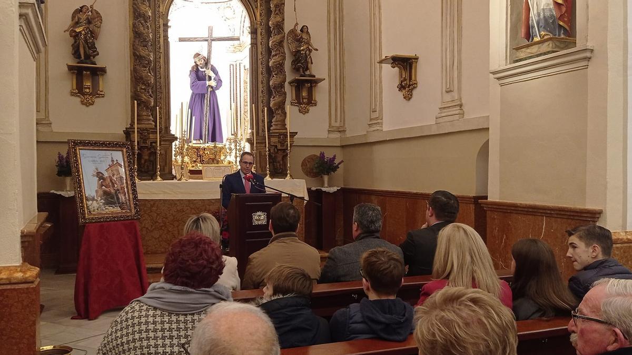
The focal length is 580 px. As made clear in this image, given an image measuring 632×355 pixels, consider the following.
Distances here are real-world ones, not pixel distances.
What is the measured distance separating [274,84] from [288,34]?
97 centimetres

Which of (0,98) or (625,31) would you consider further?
(625,31)

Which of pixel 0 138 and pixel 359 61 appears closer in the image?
pixel 0 138

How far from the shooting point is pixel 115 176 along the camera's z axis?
5867 mm

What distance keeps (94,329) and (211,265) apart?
3430 mm

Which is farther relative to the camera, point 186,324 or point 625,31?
point 625,31

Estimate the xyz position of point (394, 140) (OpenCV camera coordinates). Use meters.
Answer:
(1.22, -0.58, 9.02)

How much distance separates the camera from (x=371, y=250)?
282 centimetres

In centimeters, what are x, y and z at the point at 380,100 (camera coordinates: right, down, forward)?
(105, -126, 940)

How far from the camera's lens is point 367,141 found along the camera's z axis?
9734 mm

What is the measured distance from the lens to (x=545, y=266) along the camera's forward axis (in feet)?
9.74

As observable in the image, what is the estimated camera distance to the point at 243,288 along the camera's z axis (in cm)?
407

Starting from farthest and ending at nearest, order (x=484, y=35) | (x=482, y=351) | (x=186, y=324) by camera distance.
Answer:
(x=484, y=35)
(x=186, y=324)
(x=482, y=351)

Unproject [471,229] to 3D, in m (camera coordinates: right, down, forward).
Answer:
(0.81, 0.27, 3.00)

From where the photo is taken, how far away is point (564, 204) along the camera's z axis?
504 cm

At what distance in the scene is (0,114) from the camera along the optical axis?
121 inches

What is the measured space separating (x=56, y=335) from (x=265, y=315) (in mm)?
4387

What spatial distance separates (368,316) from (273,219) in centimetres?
153

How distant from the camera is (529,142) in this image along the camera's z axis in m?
5.46

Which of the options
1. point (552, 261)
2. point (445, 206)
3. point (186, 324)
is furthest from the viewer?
point (445, 206)

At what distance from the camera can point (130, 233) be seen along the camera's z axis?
5.88 meters

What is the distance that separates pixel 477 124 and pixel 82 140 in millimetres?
4434

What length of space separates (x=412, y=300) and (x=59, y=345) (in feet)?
9.20
